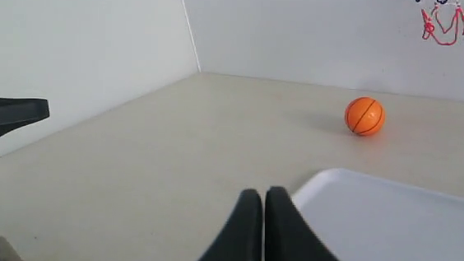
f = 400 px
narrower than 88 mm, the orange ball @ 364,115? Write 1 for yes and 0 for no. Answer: 1
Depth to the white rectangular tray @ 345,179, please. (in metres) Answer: 0.532 m.
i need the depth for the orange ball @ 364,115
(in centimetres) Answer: 59.4 cm.
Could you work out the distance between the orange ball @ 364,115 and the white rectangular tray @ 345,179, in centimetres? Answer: 11.1 cm.
